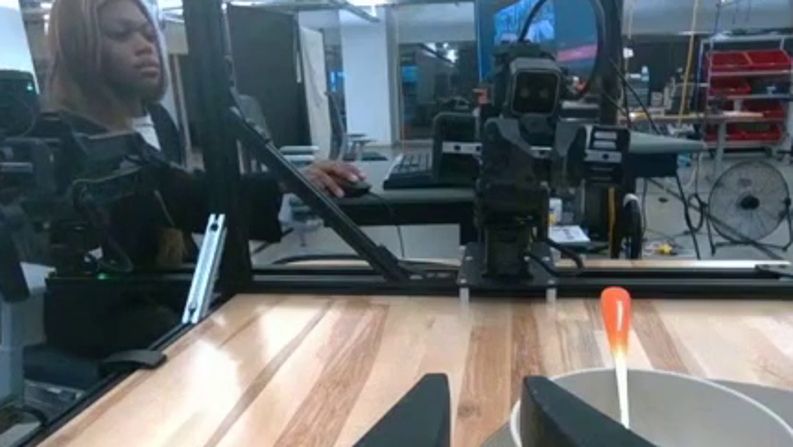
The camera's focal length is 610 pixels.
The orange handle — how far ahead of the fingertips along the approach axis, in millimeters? 300
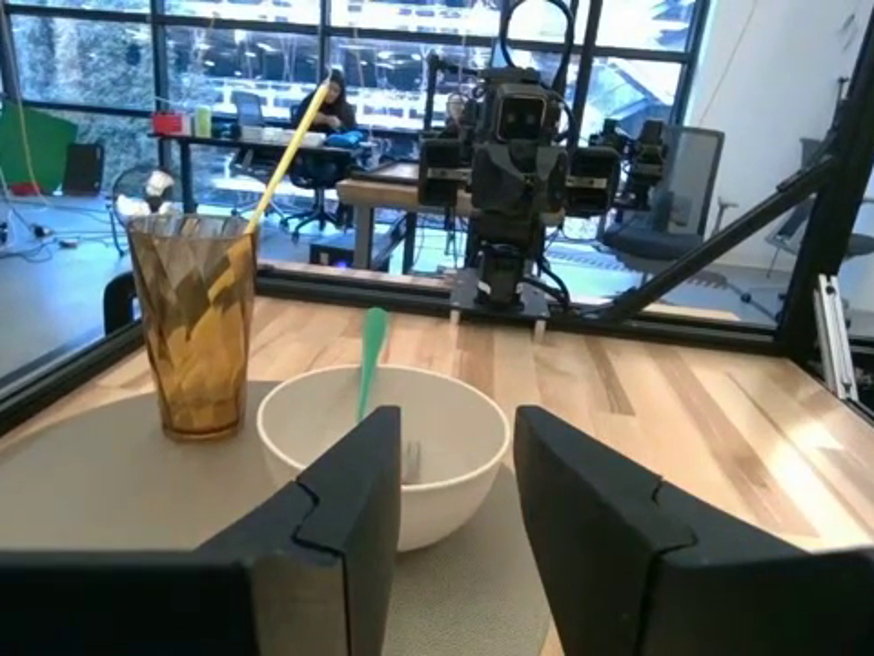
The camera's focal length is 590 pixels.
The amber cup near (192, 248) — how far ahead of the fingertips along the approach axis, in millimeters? 287
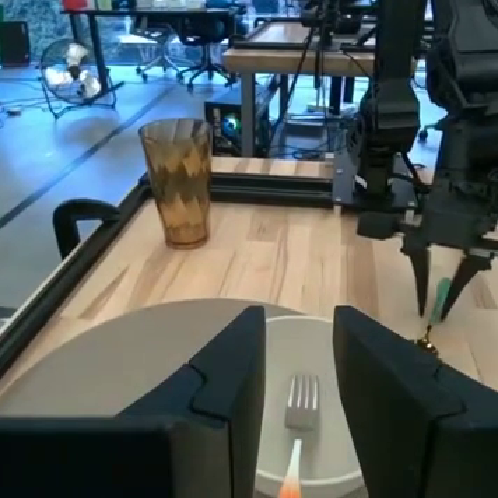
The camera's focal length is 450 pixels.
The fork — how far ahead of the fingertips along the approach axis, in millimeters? 223
